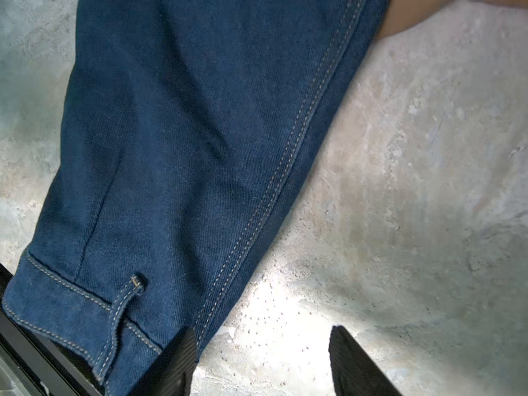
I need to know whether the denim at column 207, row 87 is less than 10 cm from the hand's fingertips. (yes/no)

No.

